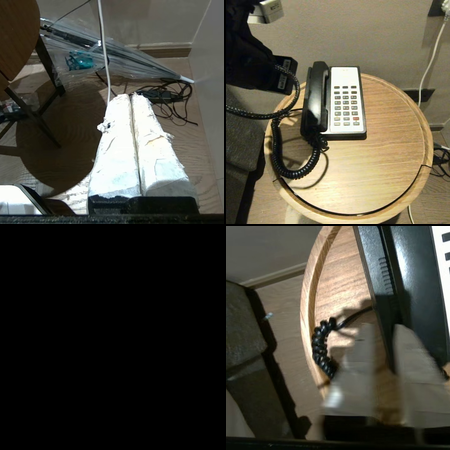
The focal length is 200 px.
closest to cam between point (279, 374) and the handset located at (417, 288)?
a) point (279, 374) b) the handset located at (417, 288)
b) the handset located at (417, 288)
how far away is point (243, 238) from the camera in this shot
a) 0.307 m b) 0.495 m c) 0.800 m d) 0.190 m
b) 0.495 m
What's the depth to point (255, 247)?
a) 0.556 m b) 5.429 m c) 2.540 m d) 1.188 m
a) 0.556 m
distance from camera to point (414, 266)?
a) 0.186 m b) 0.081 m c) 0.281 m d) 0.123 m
a) 0.186 m
